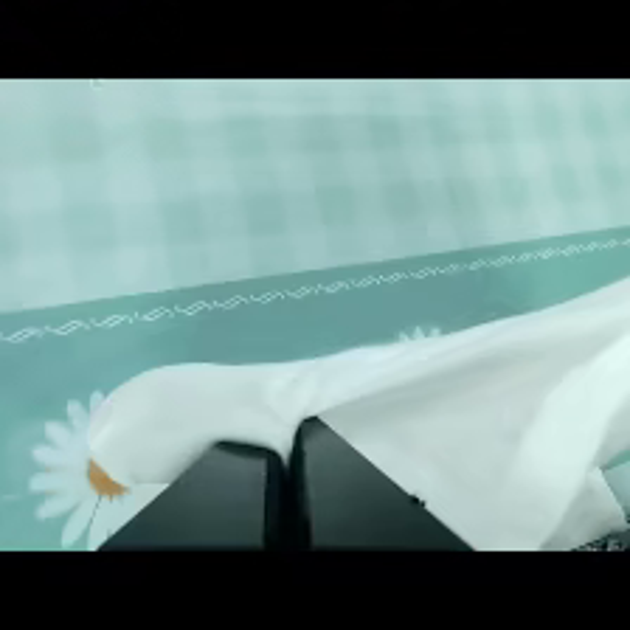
Q1. So how much further back is the spot at (575, 181) than the spot at (274, 223), then? Round it.
A1. 0.15 m.

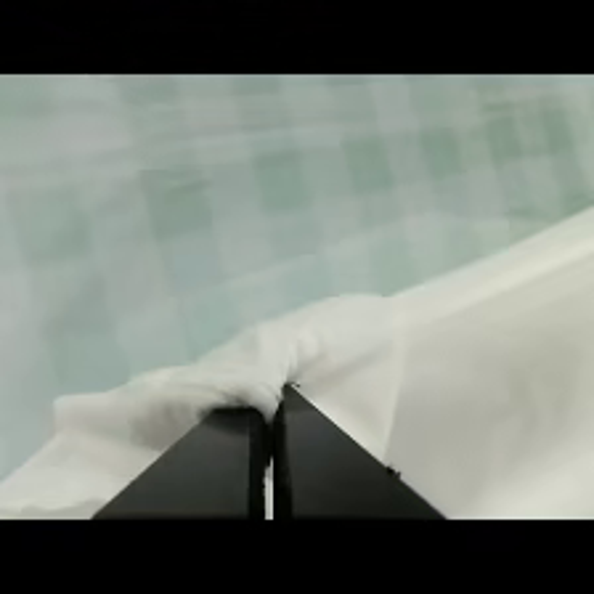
Q2. So how much further back is the spot at (574, 112) than the spot at (375, 128), then? Round it.
A2. 0.12 m.

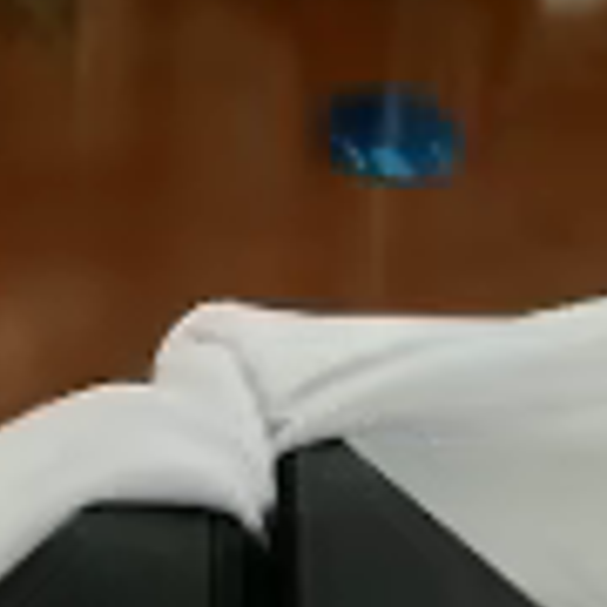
Q3. So how much further back is the spot at (495, 64) than the spot at (37, 259), then? Round it.
A3. 0.45 m.

